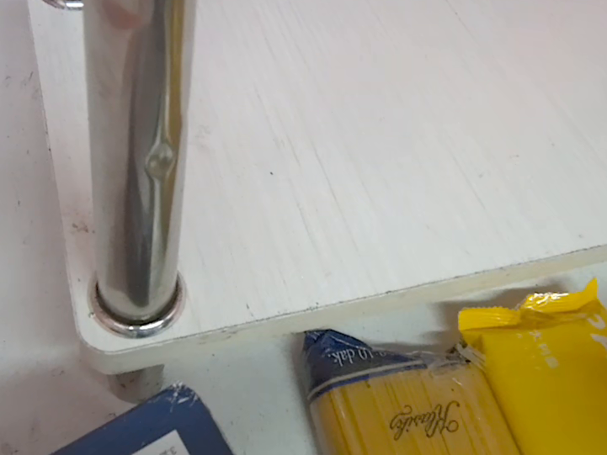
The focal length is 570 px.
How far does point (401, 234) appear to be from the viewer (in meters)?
0.234

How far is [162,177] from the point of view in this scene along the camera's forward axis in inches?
5.44

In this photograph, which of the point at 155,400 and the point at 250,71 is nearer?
the point at 155,400

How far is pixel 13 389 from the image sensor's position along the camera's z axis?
8.59 inches

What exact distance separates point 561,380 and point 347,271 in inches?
4.98

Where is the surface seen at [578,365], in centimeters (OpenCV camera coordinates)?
(13.1, 6.2, 27.3)

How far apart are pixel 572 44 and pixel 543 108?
0.077 meters

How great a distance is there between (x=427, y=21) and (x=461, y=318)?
6.38 inches

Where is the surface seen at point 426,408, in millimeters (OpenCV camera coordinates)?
(52, 72, 239)

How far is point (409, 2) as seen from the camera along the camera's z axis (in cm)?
34.2

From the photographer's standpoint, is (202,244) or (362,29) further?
(362,29)

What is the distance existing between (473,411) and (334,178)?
11.3 cm

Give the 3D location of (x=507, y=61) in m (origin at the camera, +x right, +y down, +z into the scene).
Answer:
(0.115, -0.088, 0.332)

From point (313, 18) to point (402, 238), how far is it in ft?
0.446

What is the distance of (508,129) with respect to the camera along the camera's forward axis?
0.295 m

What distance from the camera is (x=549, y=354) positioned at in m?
0.274

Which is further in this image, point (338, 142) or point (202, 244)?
point (338, 142)

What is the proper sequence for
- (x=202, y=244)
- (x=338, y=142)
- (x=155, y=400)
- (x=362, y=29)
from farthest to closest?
(x=362, y=29) → (x=338, y=142) → (x=202, y=244) → (x=155, y=400)

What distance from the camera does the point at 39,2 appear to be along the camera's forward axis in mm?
261

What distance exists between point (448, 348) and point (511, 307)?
0.042m

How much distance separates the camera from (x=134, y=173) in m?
0.136

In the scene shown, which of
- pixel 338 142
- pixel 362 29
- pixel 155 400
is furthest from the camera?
pixel 362 29

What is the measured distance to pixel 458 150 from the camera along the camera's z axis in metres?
0.274
